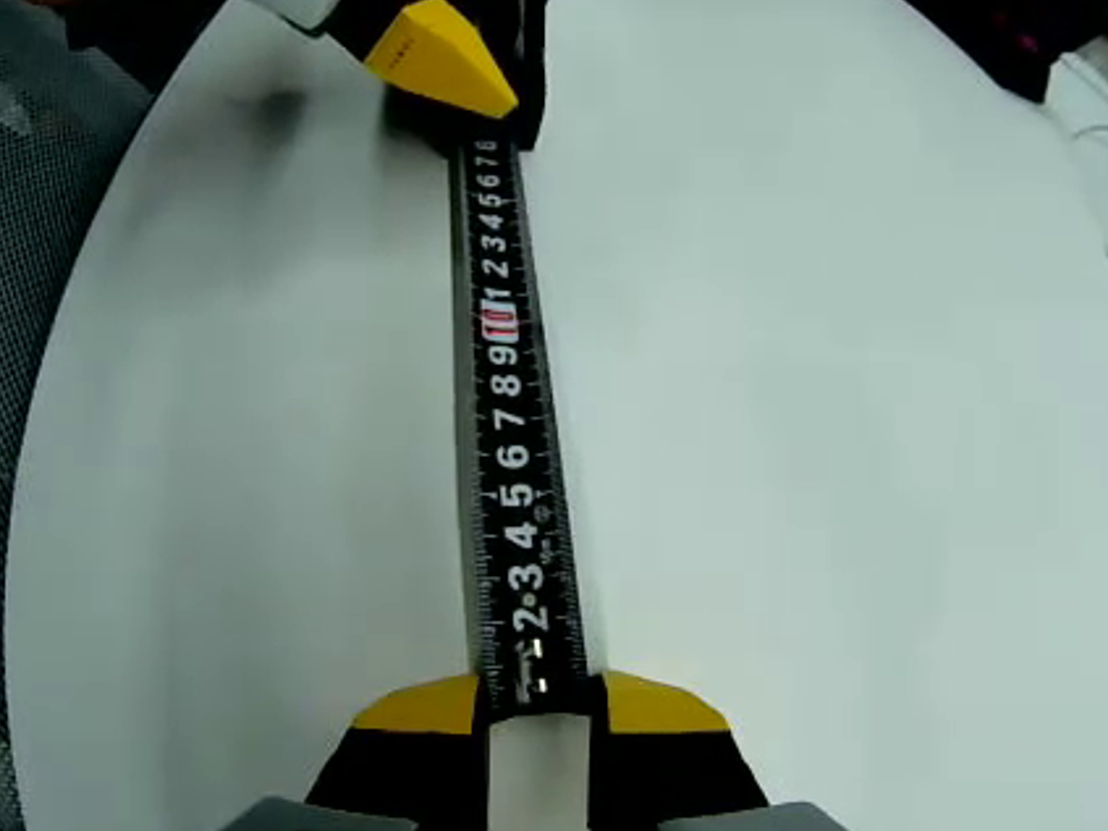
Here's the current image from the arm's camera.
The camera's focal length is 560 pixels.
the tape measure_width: 0.9 inches
